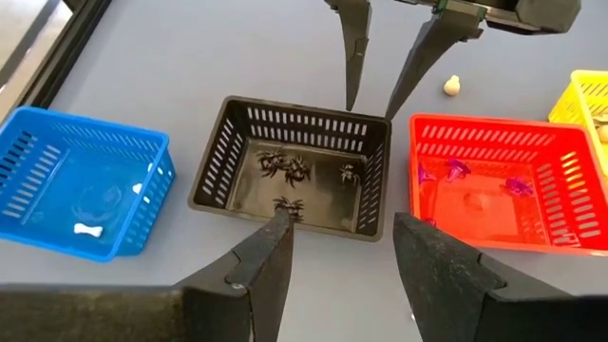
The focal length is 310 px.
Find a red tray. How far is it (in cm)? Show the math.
Location: (507, 189)
Opposite edges: (504, 248), (514, 120)
Size in pixels = √((514 − 504)² + (248 − 120)²) = 128 px
Physical size ≈ 11.2 cm
Depth = focal length × physical size / size in pixels = 310 × 11.2 / 128 = 27.1 cm
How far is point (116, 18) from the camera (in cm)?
40.8
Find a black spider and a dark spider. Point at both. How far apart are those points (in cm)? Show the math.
Black spider: at (271, 158), depth ≈ 31.6 cm
Dark spider: at (294, 205), depth ≈ 29.7 cm
Gap across the image ≈ 5.3 cm
Depth gap = 31.6 − 29.7 = 1.9 cm
Straight-line distance = √(gap across the image² + depth gap²) = √(5.3² + 1.9²) = 5.6 cm
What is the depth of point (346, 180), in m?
0.307
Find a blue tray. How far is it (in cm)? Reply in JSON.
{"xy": [87, 171], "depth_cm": 31.2}
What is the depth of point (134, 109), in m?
0.347
